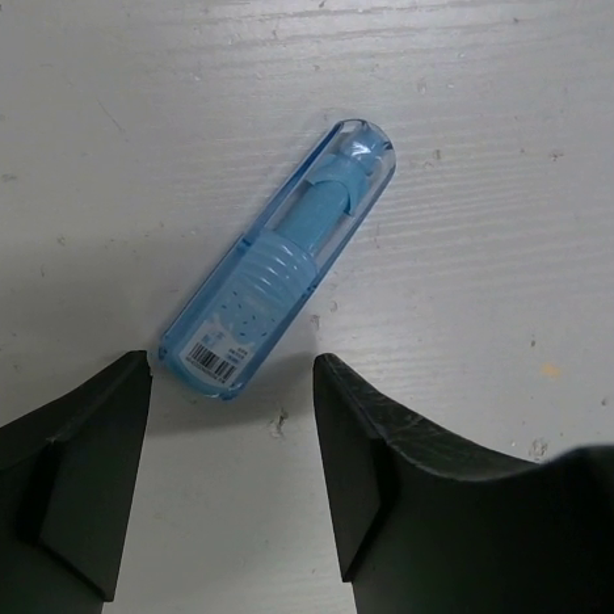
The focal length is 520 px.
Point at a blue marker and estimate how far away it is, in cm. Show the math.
Pixel: (261, 285)
Opposite edges: (187, 383), (377, 129)
Apparent span = sqrt((377 - 187)**2 + (383 - 129)**2) = 317 px
Real span ~ 8.6 cm
Depth = focal length * real span / apparent span = 520 * 8.6 / 317 = 14.1 cm
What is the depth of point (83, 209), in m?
0.139
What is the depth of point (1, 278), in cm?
14.3
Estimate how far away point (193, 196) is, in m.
0.141
